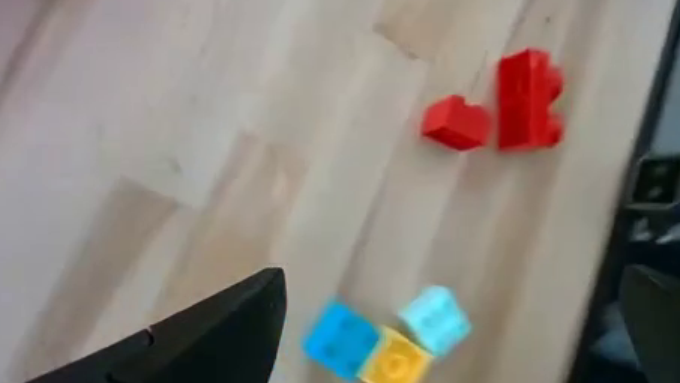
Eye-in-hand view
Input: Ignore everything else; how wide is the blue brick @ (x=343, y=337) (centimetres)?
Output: Roughly 3.4 centimetres
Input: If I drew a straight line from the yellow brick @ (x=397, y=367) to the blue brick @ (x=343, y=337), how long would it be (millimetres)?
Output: Roughly 38 millimetres
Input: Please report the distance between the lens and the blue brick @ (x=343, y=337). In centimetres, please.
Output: Roughly 26.8 centimetres
